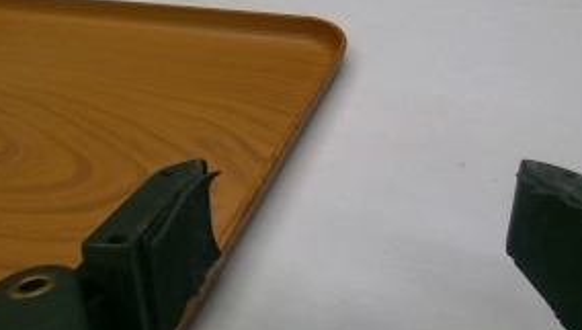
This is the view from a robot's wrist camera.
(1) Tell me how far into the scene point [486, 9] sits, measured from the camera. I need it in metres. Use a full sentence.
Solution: The depth of point [486, 9] is 0.260 m.
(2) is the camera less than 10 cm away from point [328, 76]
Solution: no
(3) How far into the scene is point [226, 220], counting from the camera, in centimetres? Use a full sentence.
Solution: Point [226, 220] is at a depth of 15.2 cm.
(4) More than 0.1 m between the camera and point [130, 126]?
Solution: yes
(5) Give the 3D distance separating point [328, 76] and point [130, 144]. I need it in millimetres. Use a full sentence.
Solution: From point [328, 76] to point [130, 144] it is 90 mm.
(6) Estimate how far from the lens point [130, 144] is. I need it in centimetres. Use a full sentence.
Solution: The camera sees point [130, 144] at a depth of 18.9 cm.
